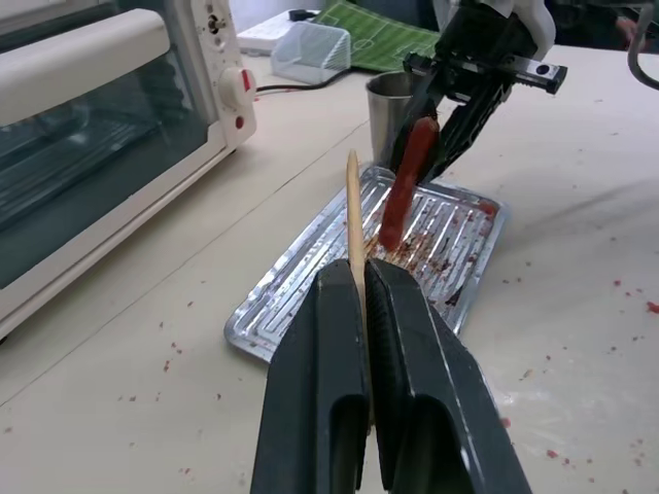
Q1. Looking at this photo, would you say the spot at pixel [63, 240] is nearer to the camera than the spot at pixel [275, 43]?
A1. yep

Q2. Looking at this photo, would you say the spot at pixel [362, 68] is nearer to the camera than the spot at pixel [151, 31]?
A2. nope

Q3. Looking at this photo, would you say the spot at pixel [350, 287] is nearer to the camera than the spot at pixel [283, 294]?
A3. yep

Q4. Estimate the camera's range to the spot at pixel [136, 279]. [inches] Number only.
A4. 13.0

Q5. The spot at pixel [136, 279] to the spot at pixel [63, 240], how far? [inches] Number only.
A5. 2.5

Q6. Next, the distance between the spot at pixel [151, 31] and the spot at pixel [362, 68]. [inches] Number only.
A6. 17.0

